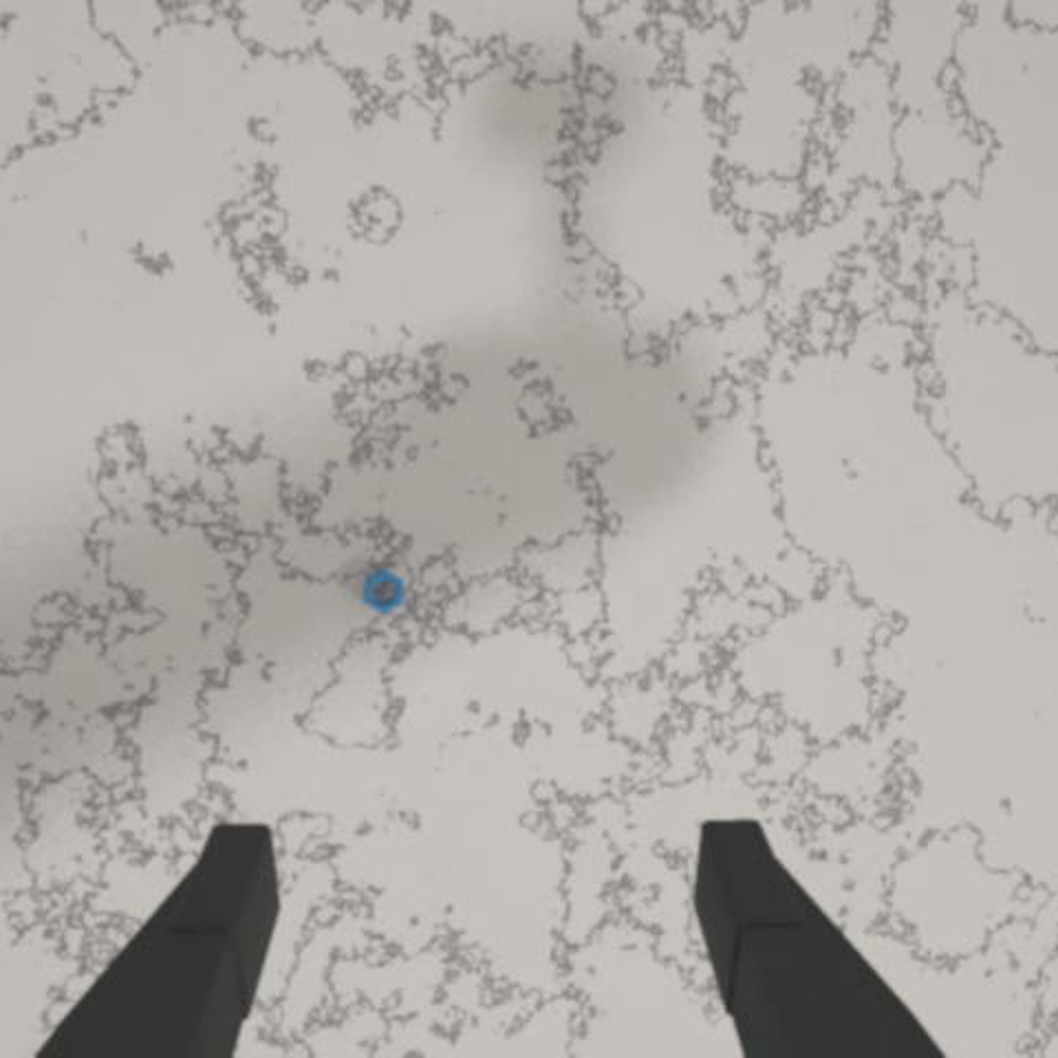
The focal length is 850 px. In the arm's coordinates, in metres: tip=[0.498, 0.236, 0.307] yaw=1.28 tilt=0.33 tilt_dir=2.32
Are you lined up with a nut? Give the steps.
Nut: pixel (382, 605)
Going straight down, the gripper lands at: (384, 587)
Offset right in the image ≈ -0.002 m
Offset up in the image ≈ -0.007 m
Image right, in the arm's axes = (cos(yaw), sin(yaw)) = (cos(1.28), sin(1.28)) = (0.287, 0.958)
Image up, in the arm's axes = (-sin(yaw), cos(yaw)) = (-0.958, 0.287)
Move = offset right * image right + offset up * image up = -0.002 * (0.287, 0.958) + (-0.007) * (-0.958, 0.287) = (0.006, -0.004) m
New position = tip + move = (0.498, 0.236) + (0.006, -0.004) = (0.504, 0.232) m
Length of the move = sqrt(0.006^2 + (-0.004)^2) = 0.007 m
Lined up (within 0.02 m)? 0.007 < 0.02, so yes
